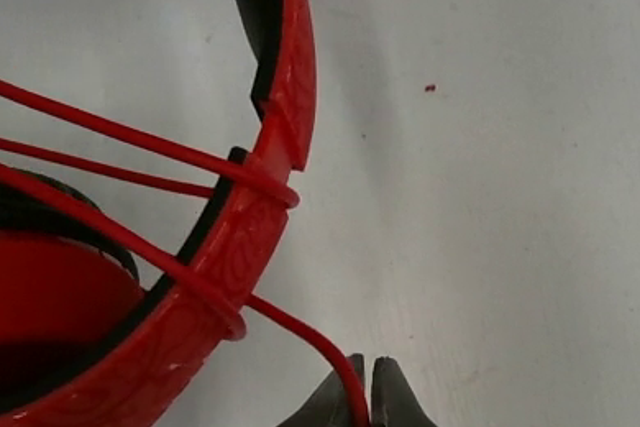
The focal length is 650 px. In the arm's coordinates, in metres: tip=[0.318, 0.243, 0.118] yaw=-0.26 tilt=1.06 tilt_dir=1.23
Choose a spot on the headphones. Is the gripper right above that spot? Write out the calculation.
Headphones: at (23, 357)
Where the gripper would land: (341, 386)
Offset right in the image: about -0.062 m
Offset up in the image: about 0.000 m
Image right, in the arm's axes = (cos(yaw), sin(yaw)) = (cos(-0.26), sin(-0.26)) = (0.966, -0.257)
Image up, in the arm's axes = (-sin(yaw), cos(yaw)) = (0.257, 0.966)
Move = offset right * image right + offset up * image up = -0.062 * (0.966, -0.257) + 0.000 * (0.257, 0.966) = (-0.060, 0.016) m
Goal = tip + move = (0.318, 0.243) + (-0.060, 0.016) = (0.258, 0.259) m
Length of the move = sqrt((-0.060)^2 + 0.016^2) = 0.062 m
Lined up (within 0.02 m)? 0.062 >= 0.02, so no
